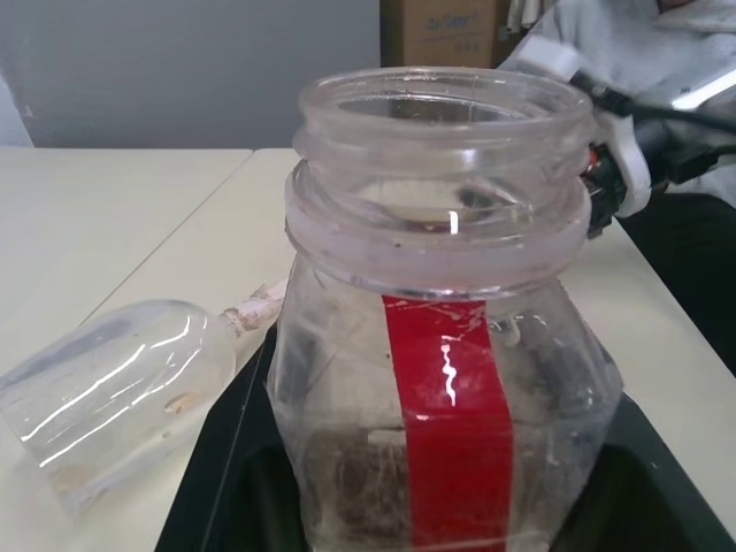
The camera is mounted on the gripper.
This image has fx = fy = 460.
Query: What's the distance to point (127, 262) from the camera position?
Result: About 36 centimeters.
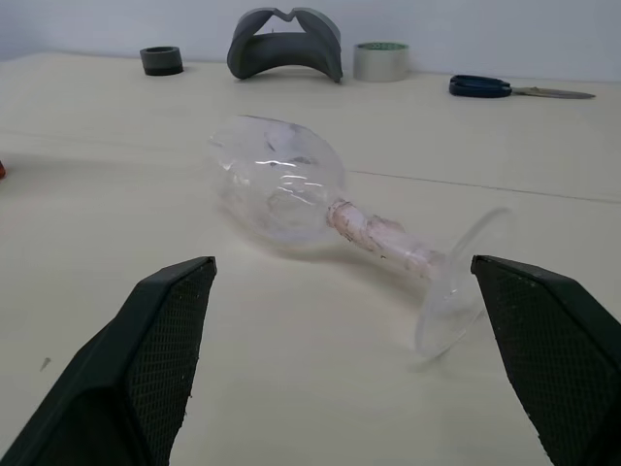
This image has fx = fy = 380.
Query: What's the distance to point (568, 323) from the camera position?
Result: About 7 centimeters.
